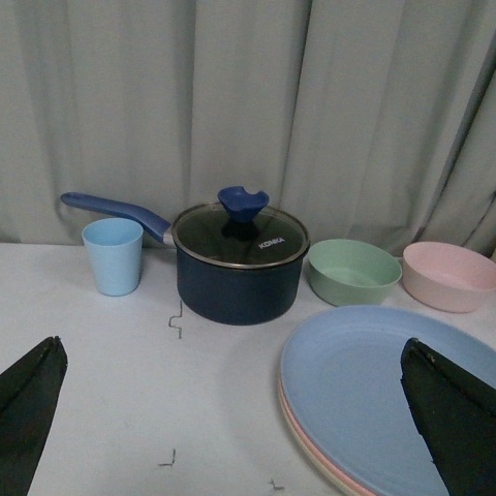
<question>Am I, at my fingertips, closer than 60 centimetres to the blue plate at [339, 371]? Return a boolean.</question>
<answer>True</answer>
